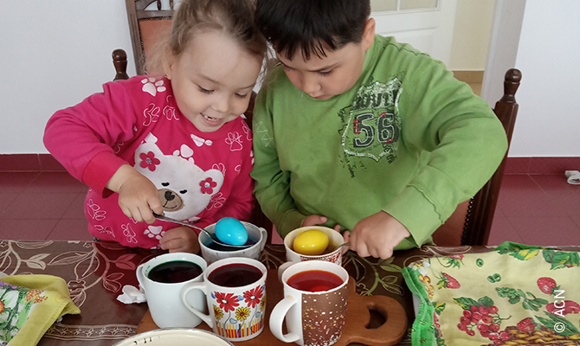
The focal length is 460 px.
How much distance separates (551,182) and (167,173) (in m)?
2.61

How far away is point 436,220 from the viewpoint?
68cm

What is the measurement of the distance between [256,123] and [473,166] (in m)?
0.50

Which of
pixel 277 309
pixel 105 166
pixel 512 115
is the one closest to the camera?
pixel 277 309

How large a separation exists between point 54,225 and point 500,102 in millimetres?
2221

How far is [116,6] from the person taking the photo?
2578mm

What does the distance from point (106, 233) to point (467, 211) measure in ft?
2.81

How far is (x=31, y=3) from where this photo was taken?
2.56 meters

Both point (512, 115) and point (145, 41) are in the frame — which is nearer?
point (512, 115)

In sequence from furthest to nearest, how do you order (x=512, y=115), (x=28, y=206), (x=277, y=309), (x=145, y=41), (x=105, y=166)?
(x=28, y=206) > (x=145, y=41) > (x=512, y=115) > (x=105, y=166) > (x=277, y=309)

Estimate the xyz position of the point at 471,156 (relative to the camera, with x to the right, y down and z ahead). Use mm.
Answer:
(283, -26, 718)

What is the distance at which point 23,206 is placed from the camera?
2555 mm

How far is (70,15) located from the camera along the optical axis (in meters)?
2.59

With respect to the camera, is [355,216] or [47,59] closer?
[355,216]

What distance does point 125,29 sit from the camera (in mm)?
2629

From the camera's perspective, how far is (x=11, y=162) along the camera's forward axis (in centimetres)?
294

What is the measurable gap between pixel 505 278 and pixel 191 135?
0.69m

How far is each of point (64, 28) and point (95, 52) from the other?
203 millimetres

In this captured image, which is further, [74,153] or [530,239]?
[530,239]

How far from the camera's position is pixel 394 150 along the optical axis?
95 cm

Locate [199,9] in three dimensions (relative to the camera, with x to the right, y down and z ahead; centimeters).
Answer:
(-17, -31, 87)

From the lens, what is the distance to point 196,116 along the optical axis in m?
0.95

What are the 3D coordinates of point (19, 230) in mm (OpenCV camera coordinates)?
(-1364, 290, 2318)
